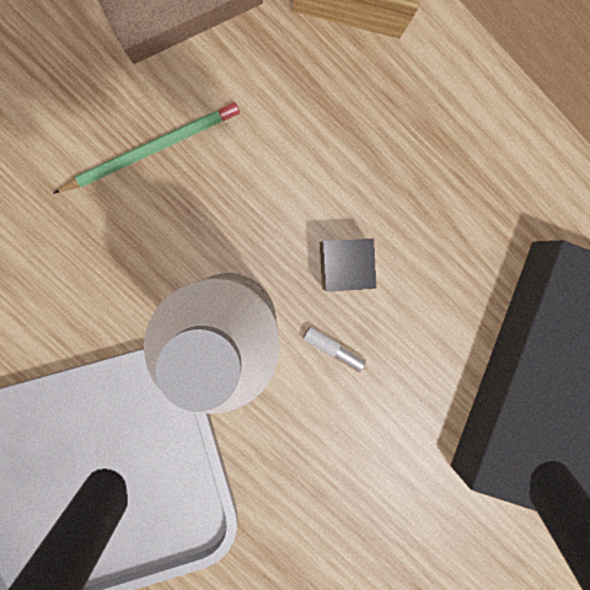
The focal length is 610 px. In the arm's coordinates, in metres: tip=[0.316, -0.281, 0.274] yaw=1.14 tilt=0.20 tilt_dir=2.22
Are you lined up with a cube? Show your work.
Cube: pixel (348, 264)
Going straight down, the gripper lands at: (288, 333)
Gap right in the image ≈ 0.036 m
Gap up in the image ≈ 0.045 m
Image right, in the arm's axes = (cos(yaw), sin(yaw)) = (cos(1.14), sin(1.14)) = (0.418, 0.909)
Image up, in the arm's axes = (-sin(yaw), cos(yaw)) = (-0.909, 0.418)
Move = gap right × image right + gap up × image up = 0.036 × (0.418, 0.909) + 0.045 × (-0.909, 0.418) = (-0.026, 0.052) m
Goal = tip + move = (0.316, -0.281) + (-0.026, 0.052) = (0.290, -0.229) m
Length of the move = √((-0.026)² + 0.052²) = 0.058 m
Lined up (within 0.02 m)? 0.058 ≥ 0.02, so no
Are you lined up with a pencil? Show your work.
Pencil: pixel (151, 148)
Going straight down, the gripper lands at: (288, 333)
Gap right in the image ≈ -0.084 m
Gap up in the image ≈ 0.120 m
Image right, in the arm's axes = (cos(yaw), sin(yaw)) = (cos(1.14), sin(1.14)) = (0.418, 0.909)
Image up, in the arm's axes = (-sin(yaw), cos(yaw)) = (-0.909, 0.418)
Move = gap right × image right + gap up × image up = -0.084 × (0.418, 0.909) + 0.120 × (-0.909, 0.418) = (-0.144, -0.026) m
Goal = tip + move = (0.316, -0.281) + (-0.144, -0.026) = (0.172, -0.307) m
Length of the move = √((-0.144)² + (-0.026)²) = 0.146 m
Lined up (within 0.02 m)? 0.146 ≥ 0.02, so no
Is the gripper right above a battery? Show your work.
Battery: pixel (334, 349)
Going straight down, the gripper lands at: (288, 333)
Gap right in the image ≈ 0.030 m
Gap up in the image ≈ -0.010 m
Image right, in the arm's axes = (cos(yaw), sin(yaw)) = (cos(1.14), sin(1.14)) = (0.418, 0.909)
Image up, in the arm's axes = (-sin(yaw), cos(yaw)) = (-0.909, 0.418)
Move = gap right × image right + gap up × image up = 0.030 × (0.418, 0.909) + (-0.010) × (-0.909, 0.418) = (0.022, 0.023) m
Goal = tip + move = (0.316, -0.281) + (0.022, 0.023) = (0.338, -0.258) m
Length of the move = √(0.022² + 0.023²) = 0.032 m
Lined up (within 0.02 m)? 0.032 ≥ 0.02, so no
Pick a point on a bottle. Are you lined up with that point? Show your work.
Bottle: pixel (207, 350)
Going straight down, the gripper lands at: (288, 333)
Gap right in the image ≈ -0.035 m
Gap up in the image ≈ 0.018 m (measured parallel to the ground, though from here the point appears below the landing spot)
Image right, in the arm's axes = (cos(yaw), sin(yaw)) = (cos(1.14), sin(1.14)) = (0.418, 0.909)
Image up, in the arm's axes = (-sin(yaw), cos(yaw)) = (-0.909, 0.418)
Move = gap right × image right + gap up × image up = -0.035 × (0.418, 0.909) + 0.018 × (-0.909, 0.418) = (-0.031, -0.024) m
Goal = tip + move = (0.316, -0.281) + (-0.031, -0.024) = (0.285, -0.305) m
Length of the move = √((-0.031)² + (-0.024)²) = 0.039 m
Lined up (within 0.02 m)? 0.039 ≥ 0.02, so no
